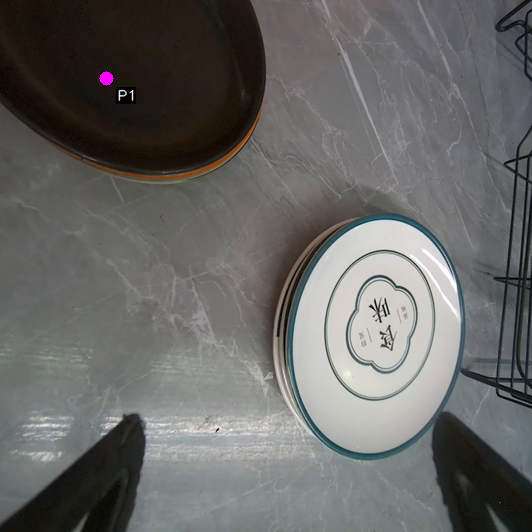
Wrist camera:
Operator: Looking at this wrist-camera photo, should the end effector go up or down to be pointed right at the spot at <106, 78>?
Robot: Up, as the camera sees it.
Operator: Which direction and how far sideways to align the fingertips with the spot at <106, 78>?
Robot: 0.098 m to the left, more or less.
